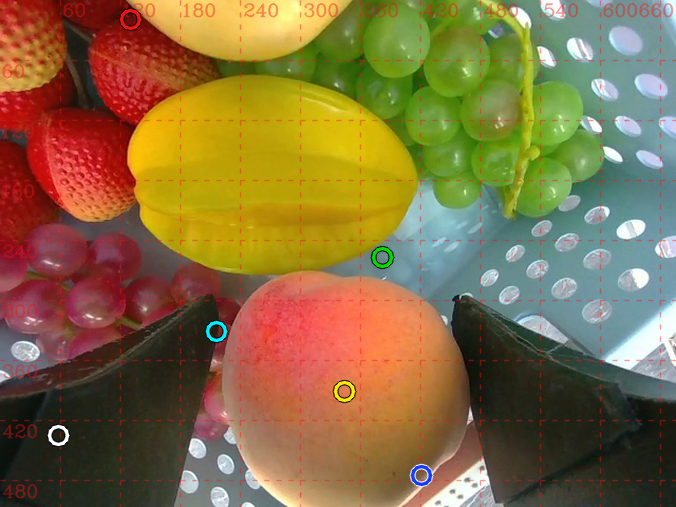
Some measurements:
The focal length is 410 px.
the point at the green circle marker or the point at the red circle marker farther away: the point at the green circle marker
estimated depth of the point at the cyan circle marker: 0.14m
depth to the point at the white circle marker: 0.06m
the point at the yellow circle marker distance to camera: 0.09m
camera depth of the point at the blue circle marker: 0.10m
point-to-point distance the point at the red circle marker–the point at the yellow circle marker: 0.12m
